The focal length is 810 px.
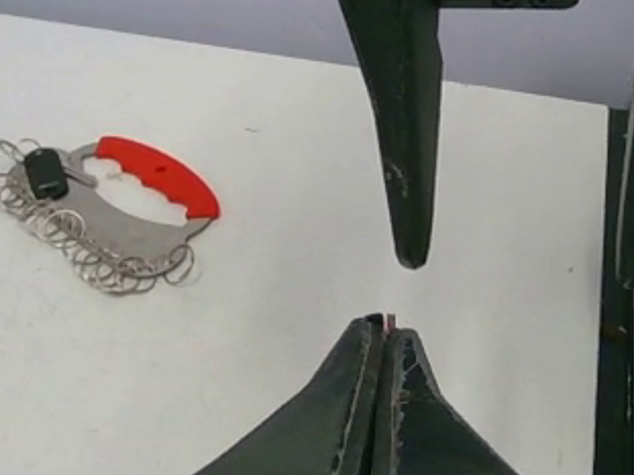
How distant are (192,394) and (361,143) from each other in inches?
9.14

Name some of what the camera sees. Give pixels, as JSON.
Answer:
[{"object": "silver beaded red-tagged keyring", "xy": [111, 190]}]

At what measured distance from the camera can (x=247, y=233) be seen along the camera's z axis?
0.494 m

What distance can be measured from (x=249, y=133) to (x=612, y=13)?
0.297 m

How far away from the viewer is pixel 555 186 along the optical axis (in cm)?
52.4

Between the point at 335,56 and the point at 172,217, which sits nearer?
the point at 172,217

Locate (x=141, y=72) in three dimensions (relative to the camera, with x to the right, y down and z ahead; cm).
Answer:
(-13.4, -12.7, 64.0)

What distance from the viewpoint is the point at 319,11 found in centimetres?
68.1

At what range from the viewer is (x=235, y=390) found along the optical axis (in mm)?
406

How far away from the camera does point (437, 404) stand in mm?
101

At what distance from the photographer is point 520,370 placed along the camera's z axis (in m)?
0.410

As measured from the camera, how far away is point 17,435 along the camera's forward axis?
392mm

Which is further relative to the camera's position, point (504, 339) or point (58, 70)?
point (58, 70)

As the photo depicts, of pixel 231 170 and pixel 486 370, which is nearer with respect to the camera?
pixel 486 370

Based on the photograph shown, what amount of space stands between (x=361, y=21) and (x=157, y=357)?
0.294 meters

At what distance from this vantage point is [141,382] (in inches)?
16.26

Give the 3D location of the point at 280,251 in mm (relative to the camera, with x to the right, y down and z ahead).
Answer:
(-21, 8, 483)

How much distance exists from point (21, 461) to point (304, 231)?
202 mm
